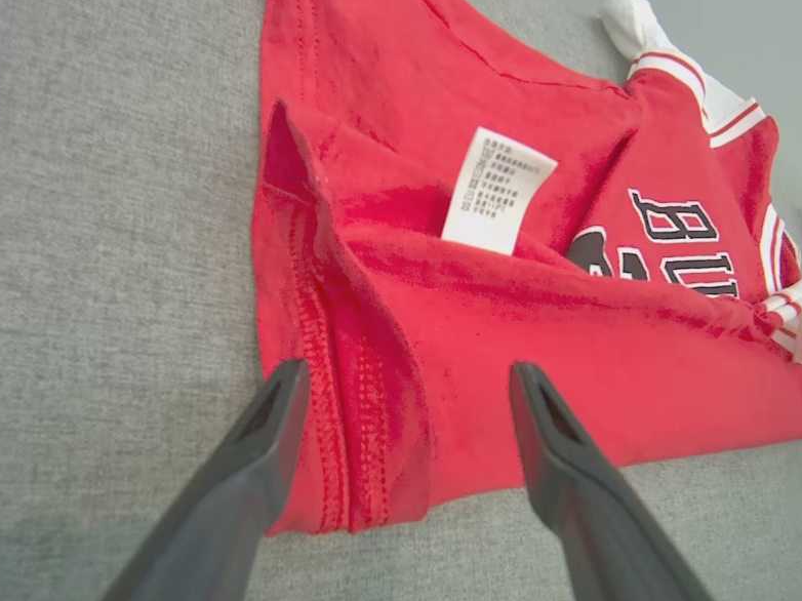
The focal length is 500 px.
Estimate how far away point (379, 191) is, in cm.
15.5
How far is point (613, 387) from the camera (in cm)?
19.9
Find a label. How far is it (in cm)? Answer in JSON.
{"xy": [505, 171], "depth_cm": 14.4}
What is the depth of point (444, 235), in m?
0.153
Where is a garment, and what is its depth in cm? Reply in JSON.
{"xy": [628, 348], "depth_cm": 20.8}
